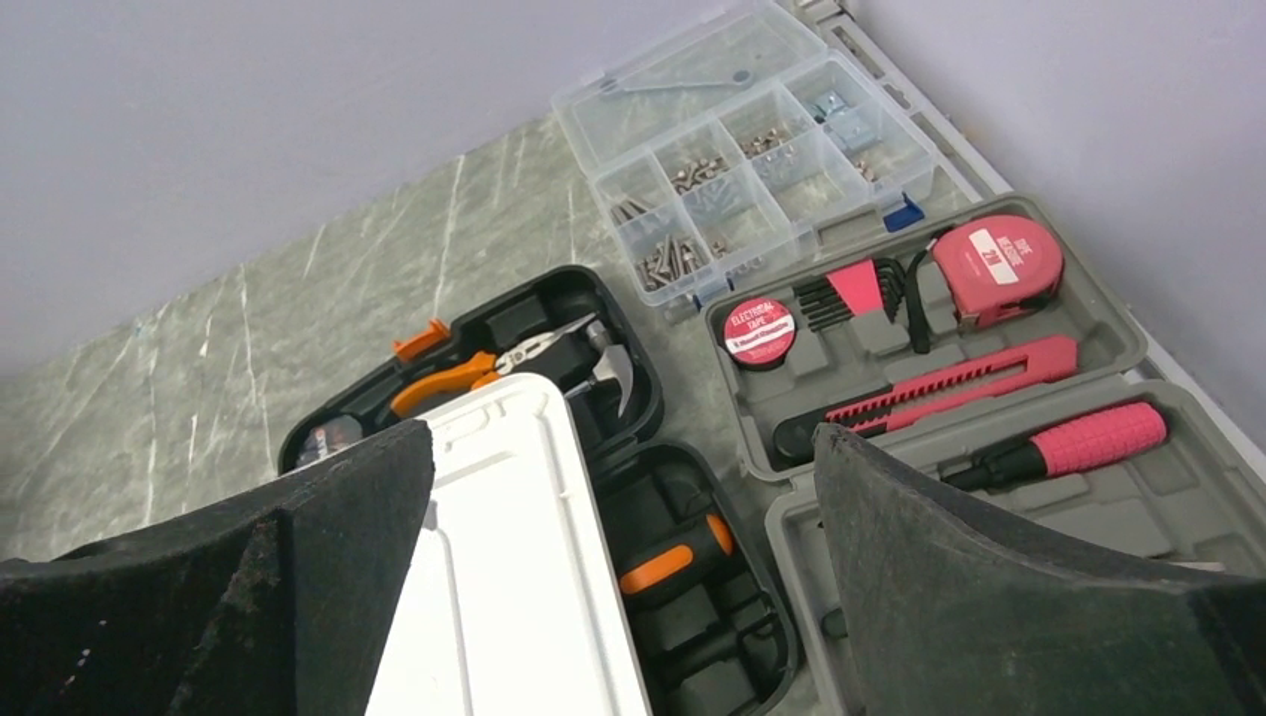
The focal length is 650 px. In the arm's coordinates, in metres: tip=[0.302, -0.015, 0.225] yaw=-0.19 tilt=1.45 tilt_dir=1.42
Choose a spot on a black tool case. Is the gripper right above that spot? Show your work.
Black tool case: at (714, 640)
Where the gripper would land: (769, 606)
Gap right in the image ≈ -0.027 m
Gap up in the image ≈ -0.013 m
Image right, in the arm's axes = (cos(yaw), sin(yaw)) = (cos(-0.19), sin(-0.19)) = (0.982, -0.189)
Image up, in the arm's axes = (-sin(yaw), cos(yaw)) = (0.189, 0.982)
Move = gap right × image right + gap up × image up = -0.027 × (0.982, -0.189) + (-0.013) × (0.189, 0.982) = (-0.029, -0.008) m
New position = tip + move = (0.302, -0.015) + (-0.029, -0.008) = (0.273, -0.023) m
Length of the move = √((-0.029)² + (-0.008)²) = 0.030 m
Lined up (within 0.02 m)? 0.030 ≥ 0.02, so no
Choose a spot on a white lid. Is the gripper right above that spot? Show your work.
White lid: at (508, 640)
Where the gripper would land: (769, 606)
Gap right in the image ≈ -0.126 m
Gap up in the image ≈ -0.011 m
Image right, in the arm's axes = (cos(yaw), sin(yaw)) = (cos(-0.19), sin(-0.19)) = (0.982, -0.189)
Image up, in the arm's axes = (-sin(yaw), cos(yaw)) = (0.189, 0.982)
Move = gap right × image right + gap up × image up = -0.126 × (0.982, -0.189) + (-0.011) × (0.189, 0.982) = (-0.126, 0.013) m
New position = tip + move = (0.302, -0.015) + (-0.126, 0.013) = (0.176, -0.002) m
Length of the move = √((-0.126)² + 0.013²) = 0.127 m
Lined up (within 0.02 m)? 0.127 ≥ 0.02, so no
